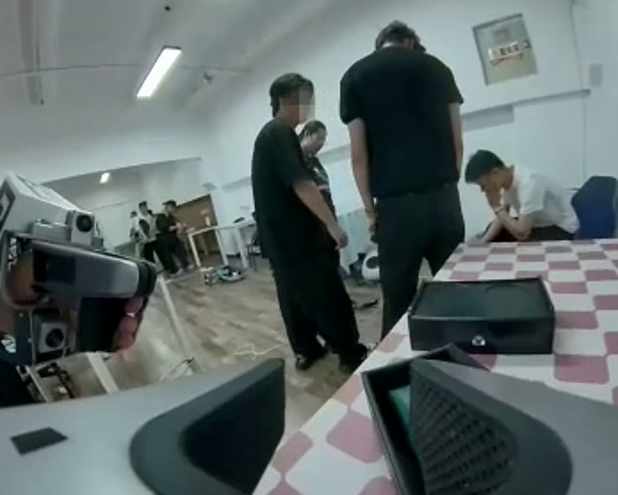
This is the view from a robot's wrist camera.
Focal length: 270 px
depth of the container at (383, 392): 31.1 centimeters
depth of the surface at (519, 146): 182.2 centimeters
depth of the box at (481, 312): 38.5 centimeters
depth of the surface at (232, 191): 486.3 centimeters
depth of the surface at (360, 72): 87.4 centimeters
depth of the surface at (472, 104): 192.8 centimeters
